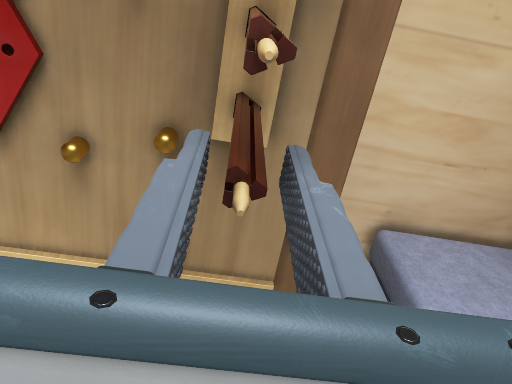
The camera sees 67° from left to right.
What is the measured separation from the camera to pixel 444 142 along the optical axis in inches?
44.85

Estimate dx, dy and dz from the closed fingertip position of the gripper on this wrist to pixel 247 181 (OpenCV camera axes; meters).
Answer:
(0.002, 0.013, -0.036)

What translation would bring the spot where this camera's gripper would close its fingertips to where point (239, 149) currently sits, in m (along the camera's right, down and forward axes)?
(-0.003, -0.002, -0.023)

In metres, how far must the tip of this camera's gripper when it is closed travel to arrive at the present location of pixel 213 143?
0.133

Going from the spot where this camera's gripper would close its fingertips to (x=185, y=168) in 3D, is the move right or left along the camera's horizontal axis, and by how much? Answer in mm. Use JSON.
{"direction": "left", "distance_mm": 22}

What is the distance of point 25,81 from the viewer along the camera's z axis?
30.3 cm

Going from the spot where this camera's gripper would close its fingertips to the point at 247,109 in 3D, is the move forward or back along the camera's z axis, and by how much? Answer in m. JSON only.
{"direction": "forward", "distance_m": 0.056}

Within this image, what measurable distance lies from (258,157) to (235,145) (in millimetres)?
15

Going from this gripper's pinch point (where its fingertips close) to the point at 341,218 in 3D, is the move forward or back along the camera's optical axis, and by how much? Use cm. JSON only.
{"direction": "back", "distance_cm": 7.0}

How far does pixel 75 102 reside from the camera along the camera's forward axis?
1.039ft

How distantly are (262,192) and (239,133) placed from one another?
0.156 feet

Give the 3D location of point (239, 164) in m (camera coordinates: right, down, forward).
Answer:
(-0.007, -0.012, 0.169)

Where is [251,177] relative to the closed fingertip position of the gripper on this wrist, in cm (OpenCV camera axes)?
(0.3, 1.1, -3.1)

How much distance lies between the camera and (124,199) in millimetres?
358

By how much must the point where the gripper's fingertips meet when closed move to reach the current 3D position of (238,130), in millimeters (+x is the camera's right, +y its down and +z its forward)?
(-4, -16, 2)

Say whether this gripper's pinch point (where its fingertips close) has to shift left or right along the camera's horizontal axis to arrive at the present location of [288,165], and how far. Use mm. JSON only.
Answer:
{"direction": "right", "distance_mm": 22}

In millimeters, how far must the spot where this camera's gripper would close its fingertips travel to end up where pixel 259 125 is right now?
52

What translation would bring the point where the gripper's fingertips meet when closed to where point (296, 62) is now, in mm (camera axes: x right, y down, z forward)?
(38, -85, 98)

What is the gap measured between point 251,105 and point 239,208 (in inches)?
6.34

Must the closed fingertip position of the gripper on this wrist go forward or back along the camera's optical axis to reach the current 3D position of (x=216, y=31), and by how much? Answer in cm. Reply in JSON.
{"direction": "forward", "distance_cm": 8.7}
